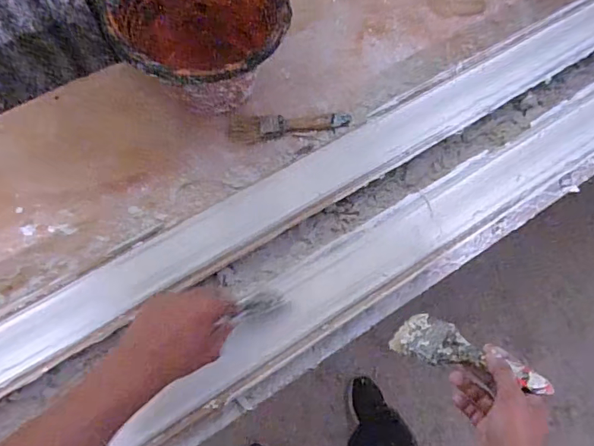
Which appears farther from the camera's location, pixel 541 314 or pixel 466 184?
pixel 541 314

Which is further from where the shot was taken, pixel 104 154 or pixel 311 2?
pixel 311 2

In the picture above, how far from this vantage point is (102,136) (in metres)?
0.735

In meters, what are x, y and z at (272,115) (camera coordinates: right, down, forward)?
(-0.041, -0.179, 0.750)

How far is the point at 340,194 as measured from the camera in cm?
68.1

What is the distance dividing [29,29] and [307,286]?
3.391 feet

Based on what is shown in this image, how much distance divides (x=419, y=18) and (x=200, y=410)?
0.770 m

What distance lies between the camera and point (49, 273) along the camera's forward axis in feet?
2.114

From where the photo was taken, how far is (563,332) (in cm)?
147.3

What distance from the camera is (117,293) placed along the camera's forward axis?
585 millimetres

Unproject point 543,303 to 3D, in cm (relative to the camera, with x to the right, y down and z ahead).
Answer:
(81.3, 26.5, 148.8)

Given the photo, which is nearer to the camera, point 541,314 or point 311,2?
point 311,2

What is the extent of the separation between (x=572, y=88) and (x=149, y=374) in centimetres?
81.1

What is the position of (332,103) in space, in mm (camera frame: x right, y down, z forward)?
(62, -206, 783)

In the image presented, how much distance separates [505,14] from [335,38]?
1.164 feet

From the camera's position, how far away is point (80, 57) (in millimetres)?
1171

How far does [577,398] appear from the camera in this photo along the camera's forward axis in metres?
1.430

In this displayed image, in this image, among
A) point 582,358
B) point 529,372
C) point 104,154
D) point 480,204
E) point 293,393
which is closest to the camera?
point 529,372

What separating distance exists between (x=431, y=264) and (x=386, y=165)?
0.163m

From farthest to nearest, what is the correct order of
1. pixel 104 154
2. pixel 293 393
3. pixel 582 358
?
pixel 582 358
pixel 293 393
pixel 104 154

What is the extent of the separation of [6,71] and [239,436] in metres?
1.164

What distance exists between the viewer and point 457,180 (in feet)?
2.227

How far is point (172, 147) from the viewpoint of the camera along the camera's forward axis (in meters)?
0.731
